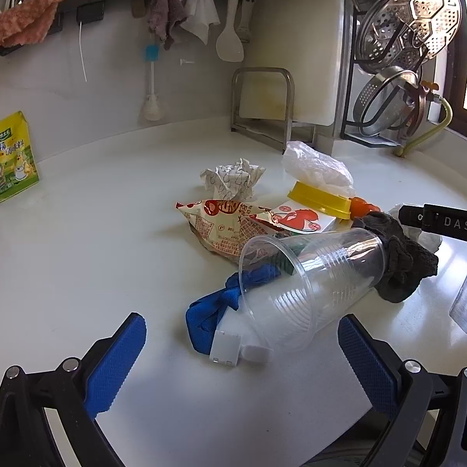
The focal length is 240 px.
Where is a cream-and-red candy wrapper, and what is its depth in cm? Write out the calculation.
Location: (222, 225)
Edges: (198, 238), (250, 204)
Size in the image = √((250 − 198)² + (238 − 204)²) = 62 px
Actual size ≈ 5.8 cm
Depth = focal length × actual size / size in the image = 240 × 5.8 / 62 = 22.5 cm
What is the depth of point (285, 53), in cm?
33.6
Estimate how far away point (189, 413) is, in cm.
10.9
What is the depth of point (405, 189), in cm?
35.9
